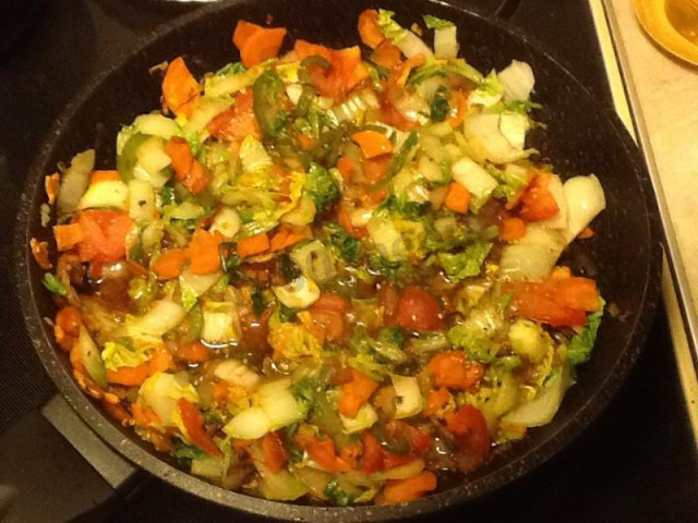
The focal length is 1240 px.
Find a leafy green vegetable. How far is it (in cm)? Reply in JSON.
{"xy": [586, 338], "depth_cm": 53.1}
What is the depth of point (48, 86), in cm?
61.9
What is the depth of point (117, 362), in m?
0.52
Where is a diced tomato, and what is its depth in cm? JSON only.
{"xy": [469, 436], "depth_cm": 50.4}
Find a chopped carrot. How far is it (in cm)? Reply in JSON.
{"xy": [180, 88], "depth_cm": 57.7}
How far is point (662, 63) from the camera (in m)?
0.61
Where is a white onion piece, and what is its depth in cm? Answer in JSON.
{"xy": [489, 140], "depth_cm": 56.4}
